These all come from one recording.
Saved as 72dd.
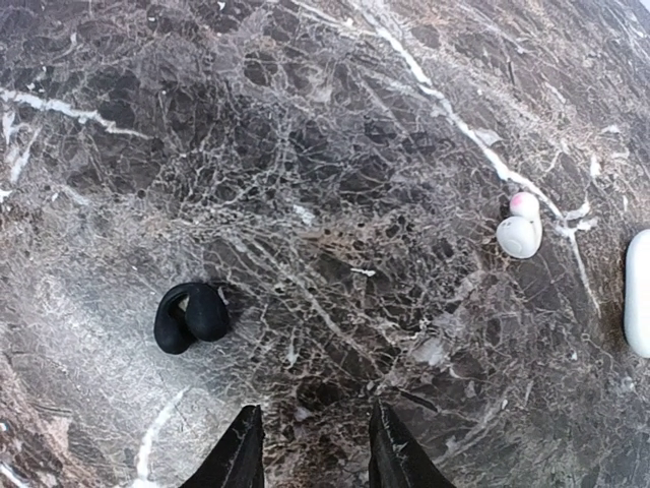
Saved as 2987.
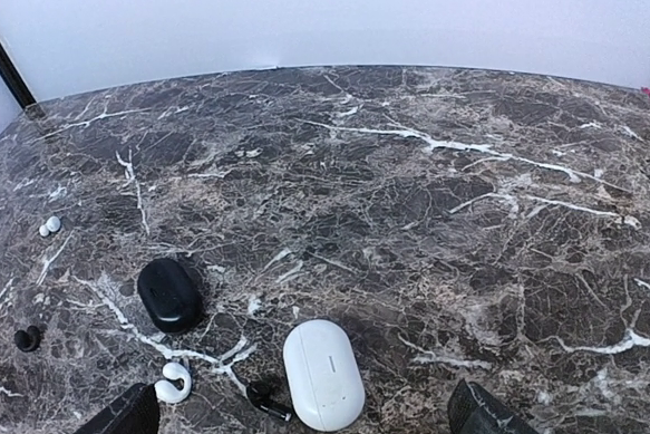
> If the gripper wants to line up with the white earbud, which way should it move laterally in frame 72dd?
Right
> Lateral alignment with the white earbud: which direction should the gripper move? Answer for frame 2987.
Left
